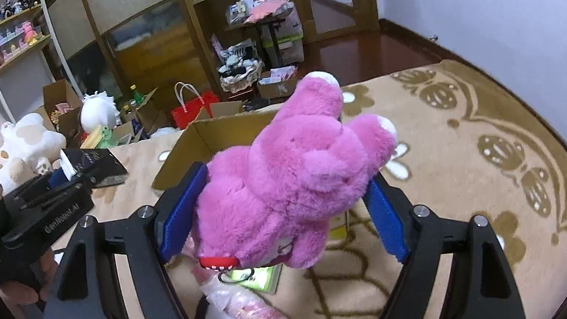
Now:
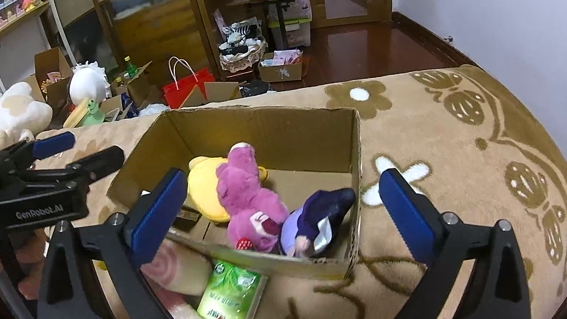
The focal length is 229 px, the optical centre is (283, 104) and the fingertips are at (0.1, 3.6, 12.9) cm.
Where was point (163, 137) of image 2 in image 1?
[192, 144]
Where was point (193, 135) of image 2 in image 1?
[215, 141]
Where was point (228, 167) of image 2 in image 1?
[251, 155]
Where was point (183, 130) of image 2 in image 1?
[207, 137]
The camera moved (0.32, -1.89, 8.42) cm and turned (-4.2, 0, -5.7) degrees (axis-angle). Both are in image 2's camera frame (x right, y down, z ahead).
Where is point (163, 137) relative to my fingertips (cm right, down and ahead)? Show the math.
Match in image 1: (192, 144)
Lens distortion: too large to triangulate
Depth by eye: about 27.0 cm
Right of the camera: about -15.8 cm
Down from the camera: about 4.3 cm
Offset = (right, down, depth) - fingertips = (-15.8, 4.3, 27.0) - (0.1, 3.6, 12.9) = (-15.9, 0.7, 14.1) cm
Between the fingers? no
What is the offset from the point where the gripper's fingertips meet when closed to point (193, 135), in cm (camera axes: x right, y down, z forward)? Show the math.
Match in image 1: (215, 141)
Lens distortion: too large to triangulate
Depth by eye: about 29.1 cm
Right of the camera: about -12.3 cm
Down from the camera: about 4.2 cm
Offset = (right, down, depth) - fingertips = (-12.3, 4.2, 29.1) - (0.1, 3.6, 12.9) = (-12.4, 0.6, 16.2) cm
Between the fingers? no
